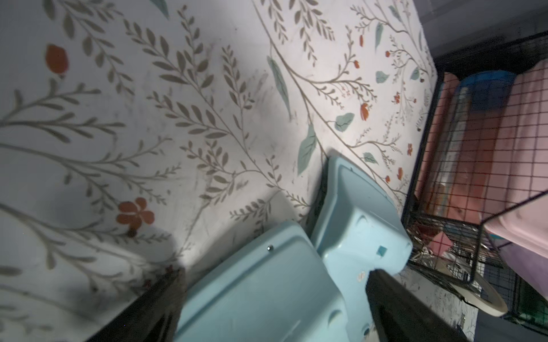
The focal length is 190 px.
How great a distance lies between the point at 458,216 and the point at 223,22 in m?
0.29

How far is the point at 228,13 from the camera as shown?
0.11 m

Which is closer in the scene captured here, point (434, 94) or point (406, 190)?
point (406, 190)

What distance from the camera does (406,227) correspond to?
248 mm

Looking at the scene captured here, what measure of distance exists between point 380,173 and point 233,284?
193 mm

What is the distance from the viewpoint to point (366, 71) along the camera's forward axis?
19.2cm

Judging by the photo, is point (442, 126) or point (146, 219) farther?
point (442, 126)

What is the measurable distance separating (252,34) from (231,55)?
21 millimetres

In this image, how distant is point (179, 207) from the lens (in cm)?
10.1

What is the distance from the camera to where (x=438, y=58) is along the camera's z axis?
31.8cm

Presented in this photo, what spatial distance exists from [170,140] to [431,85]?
0.37m

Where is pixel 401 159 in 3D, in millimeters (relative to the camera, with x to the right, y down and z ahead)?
(164, -14, 246)

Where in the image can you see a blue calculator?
(261, 284)

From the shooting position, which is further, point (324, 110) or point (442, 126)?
point (442, 126)

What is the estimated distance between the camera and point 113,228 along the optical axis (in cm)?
8.6

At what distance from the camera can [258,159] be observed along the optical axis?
12.7cm

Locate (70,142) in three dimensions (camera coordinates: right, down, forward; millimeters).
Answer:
(-81, -11, 77)

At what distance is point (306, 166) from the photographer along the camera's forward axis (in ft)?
0.50
